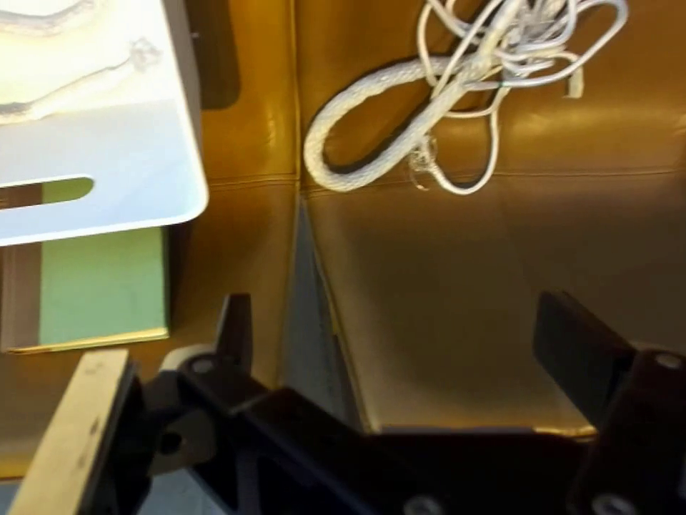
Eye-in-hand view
Q: how far away is the spot at pixel (547, 177) from the camera in this shot
[cm] A rough figure will do. Tell me briefly.
A: 58 cm.
Q: Say whether the spot at pixel (349, 243) sits closer to the lens than the spot at pixel (70, 282) does.
A: nope
Q: Depth to the spot at pixel (480, 279), please. [cm] A rough figure will do. Tell me briefly.
A: Roughly 52 cm from the viewpoint.
Q: Please compute the straight-line distance between the spot at pixel (480, 279) and the spot at pixel (349, 243). [cm] A rough figure will do. Tell me briefly.
A: Around 13 cm, point to point.
Q: Tell me the distance from the viewpoint to the spot at pixel (614, 167). [cm] A rough figure will do. Tell me briefly.
A: I'd say 58 cm.
Q: What depth does the camera see the spot at pixel (208, 376) at (cm)? A rough figure will do. Tell me briefly.
A: Maybe 11 cm.
Q: Estimate the camera's range to the spot at pixel (179, 212). [cm] A rough figure will do. Tell me briefly.
A: It's 34 cm away.
Q: Straight-line distance, the spot at pixel (70, 282) to the spot at pixel (547, 177) (cm)? A rough figure will do. Tell me briefly.
A: About 49 cm, straight-line.
